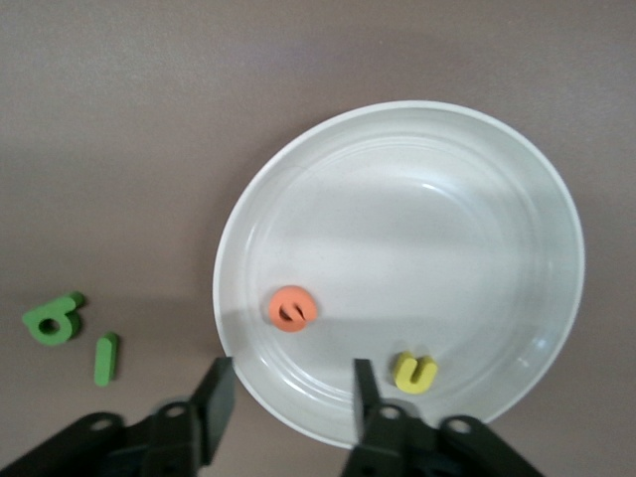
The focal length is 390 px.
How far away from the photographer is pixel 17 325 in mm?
222

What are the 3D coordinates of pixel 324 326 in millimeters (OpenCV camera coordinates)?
(2, 51, 229)

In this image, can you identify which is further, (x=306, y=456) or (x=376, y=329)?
(x=306, y=456)

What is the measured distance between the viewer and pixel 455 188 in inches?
8.34

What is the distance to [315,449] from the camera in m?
0.26

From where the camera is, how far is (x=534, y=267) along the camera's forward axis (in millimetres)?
218

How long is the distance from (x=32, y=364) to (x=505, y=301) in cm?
28.7

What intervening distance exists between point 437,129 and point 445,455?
5.78 inches

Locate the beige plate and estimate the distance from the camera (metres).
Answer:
[517,199], 0.208 metres

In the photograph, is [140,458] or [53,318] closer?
[140,458]

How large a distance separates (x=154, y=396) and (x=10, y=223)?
0.13 meters

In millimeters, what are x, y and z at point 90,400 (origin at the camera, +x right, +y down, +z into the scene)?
(-143, 100, 238)

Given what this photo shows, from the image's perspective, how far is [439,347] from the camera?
0.780 feet

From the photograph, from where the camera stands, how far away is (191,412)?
116mm

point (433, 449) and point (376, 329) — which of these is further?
point (376, 329)

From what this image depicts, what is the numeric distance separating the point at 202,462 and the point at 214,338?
0.12 m

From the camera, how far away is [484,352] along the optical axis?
23.6 cm

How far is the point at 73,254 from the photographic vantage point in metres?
0.21
